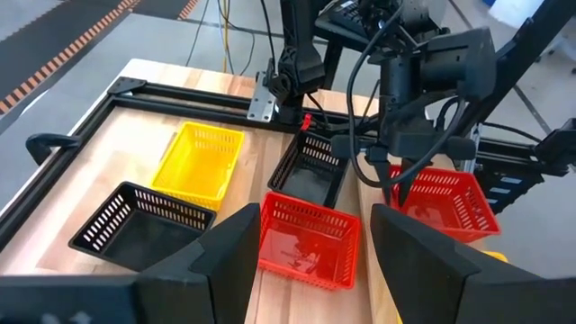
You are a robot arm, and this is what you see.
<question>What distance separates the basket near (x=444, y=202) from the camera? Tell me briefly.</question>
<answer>Maybe 1.7 ft.</answer>
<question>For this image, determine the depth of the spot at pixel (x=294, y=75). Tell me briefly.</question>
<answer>1.7 ft.</answer>
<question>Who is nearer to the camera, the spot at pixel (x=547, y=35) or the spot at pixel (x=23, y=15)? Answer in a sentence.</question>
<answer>That would be the spot at pixel (x=547, y=35).</answer>
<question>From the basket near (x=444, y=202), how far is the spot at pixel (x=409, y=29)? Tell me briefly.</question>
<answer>Just about 1.0 ft.</answer>
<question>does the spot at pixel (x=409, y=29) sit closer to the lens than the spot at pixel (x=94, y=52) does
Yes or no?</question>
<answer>yes</answer>
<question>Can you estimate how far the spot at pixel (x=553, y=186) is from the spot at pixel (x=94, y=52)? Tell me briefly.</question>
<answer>Roughly 11.1 ft.</answer>
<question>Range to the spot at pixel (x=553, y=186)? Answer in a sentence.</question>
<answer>It's about 6.2 ft away.</answer>
